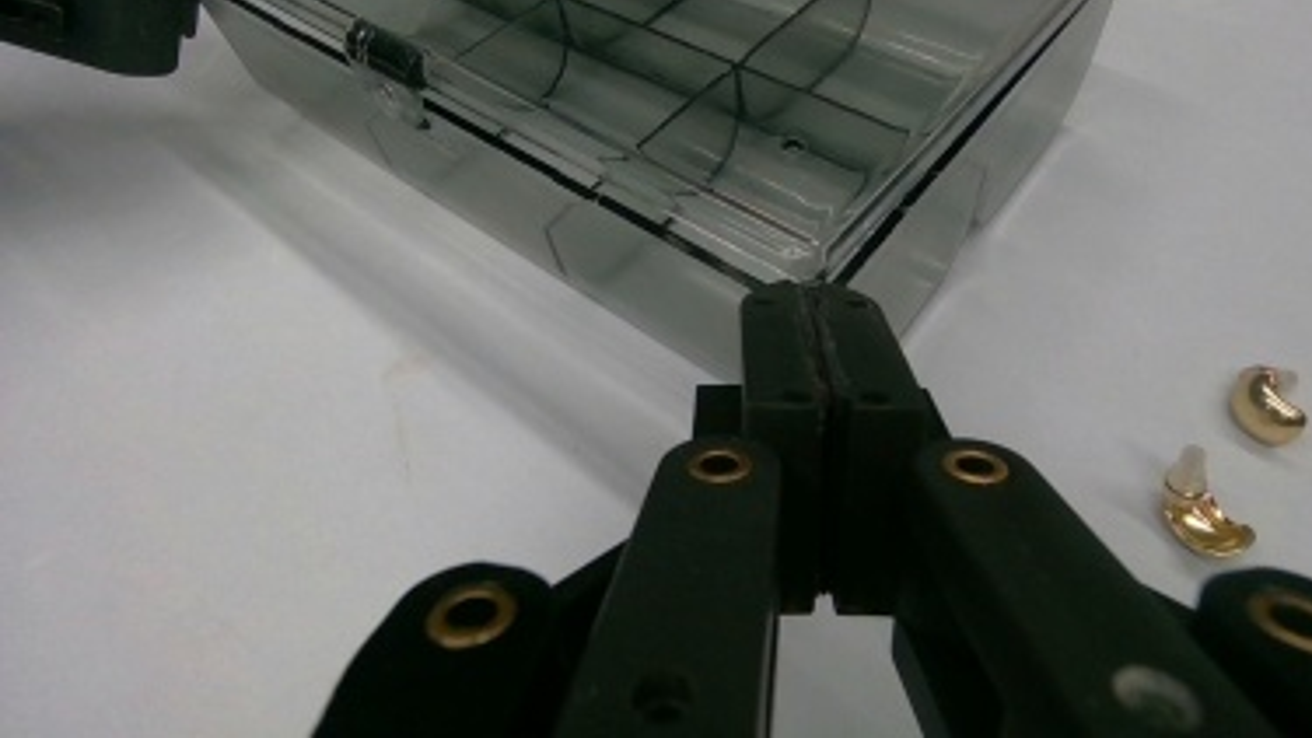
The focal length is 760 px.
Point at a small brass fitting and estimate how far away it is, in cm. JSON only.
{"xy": [1268, 417], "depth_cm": 13.4}
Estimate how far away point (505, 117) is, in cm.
13.2
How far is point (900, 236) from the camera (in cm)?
12.0
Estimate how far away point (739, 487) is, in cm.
6.6
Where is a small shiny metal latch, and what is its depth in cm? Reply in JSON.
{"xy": [1219, 536], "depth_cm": 12.4}
